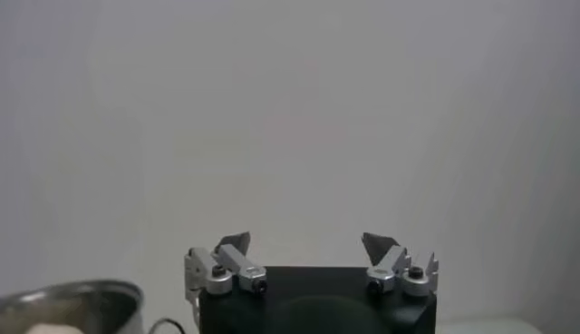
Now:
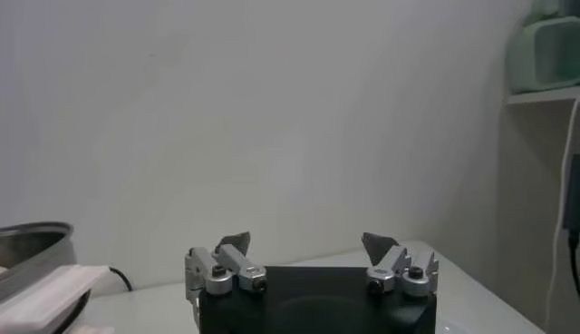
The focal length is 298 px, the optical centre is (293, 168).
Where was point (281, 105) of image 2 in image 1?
[367, 161]
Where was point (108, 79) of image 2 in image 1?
[193, 134]
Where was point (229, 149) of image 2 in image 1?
[309, 207]
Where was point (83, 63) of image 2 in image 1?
[173, 120]
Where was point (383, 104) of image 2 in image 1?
[489, 160]
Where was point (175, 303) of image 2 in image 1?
out of view
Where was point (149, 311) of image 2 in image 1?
out of view
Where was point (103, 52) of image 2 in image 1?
[191, 108]
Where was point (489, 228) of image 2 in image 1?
out of view
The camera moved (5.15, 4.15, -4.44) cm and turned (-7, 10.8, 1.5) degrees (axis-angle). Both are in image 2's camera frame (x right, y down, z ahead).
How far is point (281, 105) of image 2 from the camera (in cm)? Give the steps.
In image 1: (367, 161)
Lens distortion: small
Without the rotation = (367, 161) rotated by (7, -10.8, -1.5) degrees = (309, 124)
Parallax in x = 309 − 281 = 28 px
Pixels from centre = 309 − 293 = 16 px
Depth = (focal length × move right − pixels from centre × move ahead) / parallax = (298 × 5.15 − 16 × (-4.44)) / 28 = (1534.7 − (-71.04)) / 28 = 1605.74 / 28 = 57.3 cm
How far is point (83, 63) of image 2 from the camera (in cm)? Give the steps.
In image 1: (173, 120)
Lens distortion: small
Without the rotation = (173, 120) rotated by (7, -10.8, -1.5) degrees = (95, 79)
Parallax in y = 79 − 63 = 16 px
Pixels from centre = 79 − 168 = -89 px
Depth = (focal length × move down − pixels from centre × move ahead) / parallax = (298 × 4.15 − (-89) × (-4.44)) / 16 = (1236.7 − 395.16) / 16 = 841.54 / 16 = 52.6 cm
